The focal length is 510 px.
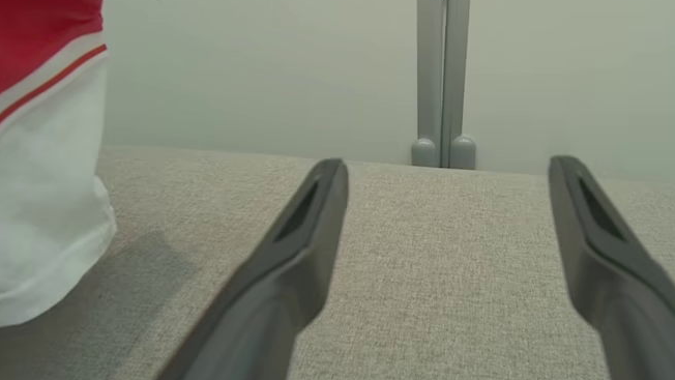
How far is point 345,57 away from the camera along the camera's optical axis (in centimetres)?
68.5

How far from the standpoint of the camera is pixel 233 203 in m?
0.397

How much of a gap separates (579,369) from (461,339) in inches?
2.37

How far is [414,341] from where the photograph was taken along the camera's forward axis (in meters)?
0.264

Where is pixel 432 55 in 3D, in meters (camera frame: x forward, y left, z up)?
(0.651, -0.124, 0.177)

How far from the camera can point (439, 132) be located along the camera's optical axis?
27.65 inches

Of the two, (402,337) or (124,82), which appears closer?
(402,337)

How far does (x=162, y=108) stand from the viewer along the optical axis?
2.632 ft

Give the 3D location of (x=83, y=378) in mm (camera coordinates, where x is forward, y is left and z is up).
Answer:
(262, 116, -87)

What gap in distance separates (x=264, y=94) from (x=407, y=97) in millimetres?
204

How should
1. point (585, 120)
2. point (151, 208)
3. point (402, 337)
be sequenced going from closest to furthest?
point (402, 337)
point (151, 208)
point (585, 120)

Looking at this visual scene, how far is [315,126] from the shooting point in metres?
0.750

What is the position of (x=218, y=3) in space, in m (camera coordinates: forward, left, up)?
(0.693, 0.151, 0.244)

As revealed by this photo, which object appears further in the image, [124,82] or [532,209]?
[124,82]

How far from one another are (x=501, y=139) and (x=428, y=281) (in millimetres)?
440

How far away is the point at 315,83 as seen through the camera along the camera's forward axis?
0.716m

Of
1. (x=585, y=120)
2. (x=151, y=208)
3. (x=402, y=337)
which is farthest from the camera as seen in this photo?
(x=585, y=120)

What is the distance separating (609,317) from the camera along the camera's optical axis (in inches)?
2.95

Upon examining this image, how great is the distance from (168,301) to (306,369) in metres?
0.092

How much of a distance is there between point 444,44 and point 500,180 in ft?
0.993

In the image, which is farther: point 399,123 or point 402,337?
point 399,123

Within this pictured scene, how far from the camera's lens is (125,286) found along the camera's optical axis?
0.323m

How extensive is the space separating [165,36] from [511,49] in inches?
18.44
